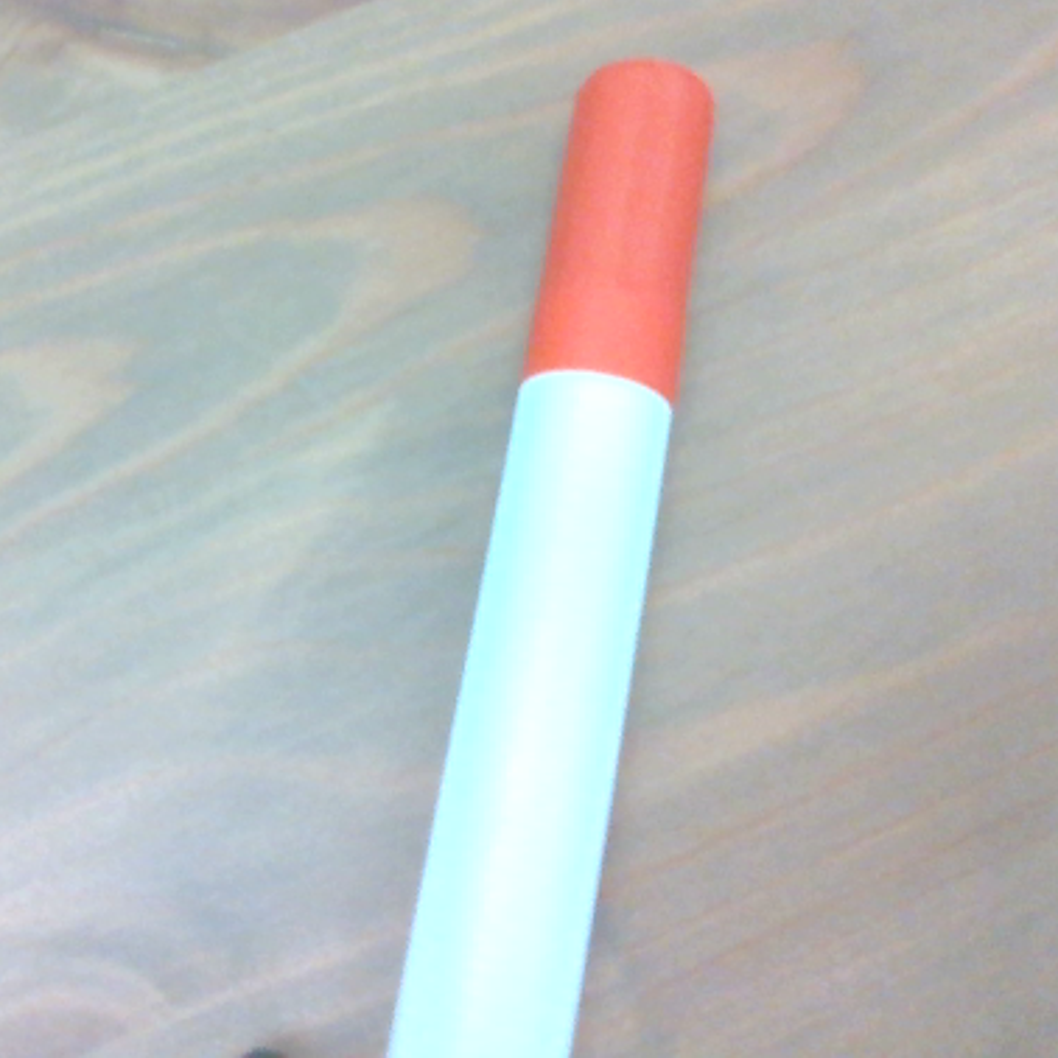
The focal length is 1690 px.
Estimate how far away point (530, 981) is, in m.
0.141
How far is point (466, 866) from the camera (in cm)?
14.4
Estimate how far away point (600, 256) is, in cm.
16.5
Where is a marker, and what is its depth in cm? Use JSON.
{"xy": [502, 919], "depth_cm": 14.2}
